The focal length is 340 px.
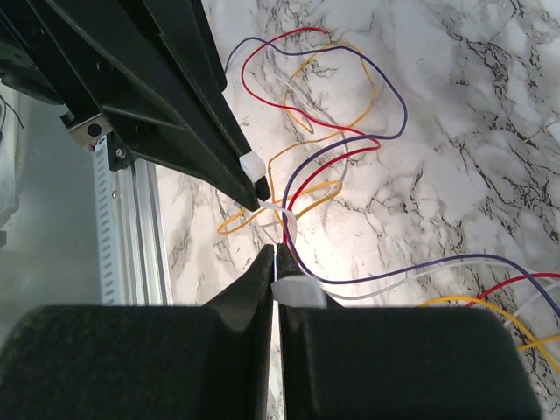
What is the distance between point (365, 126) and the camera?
24.3 cm

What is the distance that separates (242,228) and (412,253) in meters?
0.14

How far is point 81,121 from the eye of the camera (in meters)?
0.15

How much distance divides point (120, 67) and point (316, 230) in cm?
17.4

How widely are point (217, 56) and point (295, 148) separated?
0.12 meters

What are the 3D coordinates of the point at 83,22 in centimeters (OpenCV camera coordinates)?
(-6.0, -5.7, 10.3)

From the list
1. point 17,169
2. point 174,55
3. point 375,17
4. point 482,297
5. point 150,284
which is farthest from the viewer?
point 17,169

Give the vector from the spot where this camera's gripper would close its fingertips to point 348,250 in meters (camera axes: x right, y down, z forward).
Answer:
(0.052, 0.009, 0.087)

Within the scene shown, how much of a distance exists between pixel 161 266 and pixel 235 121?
26.9 centimetres

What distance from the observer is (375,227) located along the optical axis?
228 millimetres

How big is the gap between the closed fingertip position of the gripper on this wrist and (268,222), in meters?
0.13

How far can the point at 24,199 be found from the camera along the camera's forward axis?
0.57m

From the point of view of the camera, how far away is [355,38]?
0.26m

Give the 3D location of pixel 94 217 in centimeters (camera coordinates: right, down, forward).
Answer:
(-24.0, 0.7, 43.7)

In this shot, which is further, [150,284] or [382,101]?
[150,284]

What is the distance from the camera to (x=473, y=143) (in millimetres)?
202

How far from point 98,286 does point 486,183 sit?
0.41 m

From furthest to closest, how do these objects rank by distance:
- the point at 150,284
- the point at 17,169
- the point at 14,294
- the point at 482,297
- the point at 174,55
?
the point at 17,169
the point at 14,294
the point at 150,284
the point at 482,297
the point at 174,55

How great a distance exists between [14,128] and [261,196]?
0.72m

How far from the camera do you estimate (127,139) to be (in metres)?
0.15

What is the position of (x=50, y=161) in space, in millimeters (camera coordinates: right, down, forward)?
(-368, -80, 541)

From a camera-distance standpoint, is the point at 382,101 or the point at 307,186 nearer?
the point at 382,101

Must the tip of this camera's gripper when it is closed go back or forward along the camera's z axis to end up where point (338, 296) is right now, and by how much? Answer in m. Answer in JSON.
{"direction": "forward", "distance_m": 0.086}

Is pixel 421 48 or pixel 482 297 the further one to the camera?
pixel 421 48

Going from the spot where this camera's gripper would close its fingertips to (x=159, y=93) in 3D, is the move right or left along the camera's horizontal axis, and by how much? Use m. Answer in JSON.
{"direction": "left", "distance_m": 0.033}

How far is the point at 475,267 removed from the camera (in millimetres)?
192

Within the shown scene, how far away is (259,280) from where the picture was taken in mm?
101
